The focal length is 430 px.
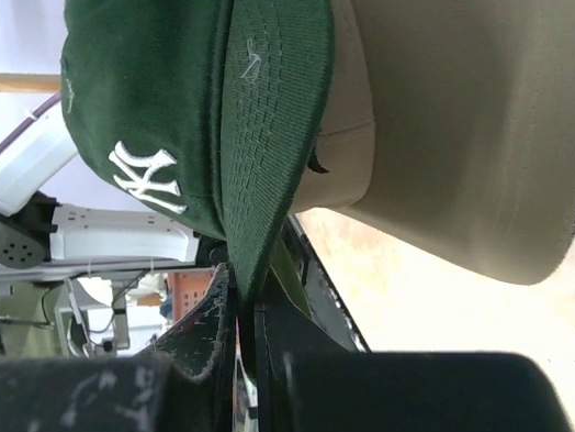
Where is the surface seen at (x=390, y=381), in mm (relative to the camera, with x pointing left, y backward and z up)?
(-8, -33, -13)

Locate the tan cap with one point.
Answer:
(451, 92)

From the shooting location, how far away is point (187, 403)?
3.4 centimetres

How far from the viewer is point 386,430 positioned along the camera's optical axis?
31mm

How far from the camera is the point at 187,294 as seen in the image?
40.57 inches

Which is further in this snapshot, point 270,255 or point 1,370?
point 270,255

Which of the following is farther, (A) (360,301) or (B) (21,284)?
(B) (21,284)

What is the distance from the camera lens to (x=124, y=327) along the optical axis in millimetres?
1032

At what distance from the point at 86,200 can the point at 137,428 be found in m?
0.93

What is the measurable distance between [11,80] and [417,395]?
0.76m

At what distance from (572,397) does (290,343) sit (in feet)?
0.72

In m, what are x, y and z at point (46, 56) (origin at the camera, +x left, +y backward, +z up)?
(0.429, -0.731, 0.283)

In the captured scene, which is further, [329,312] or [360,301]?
[329,312]

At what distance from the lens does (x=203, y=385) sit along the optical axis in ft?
0.14

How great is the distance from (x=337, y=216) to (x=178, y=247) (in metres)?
0.24

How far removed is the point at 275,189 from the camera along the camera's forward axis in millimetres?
109

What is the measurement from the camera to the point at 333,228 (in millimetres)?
519

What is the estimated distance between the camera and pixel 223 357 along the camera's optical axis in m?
0.07
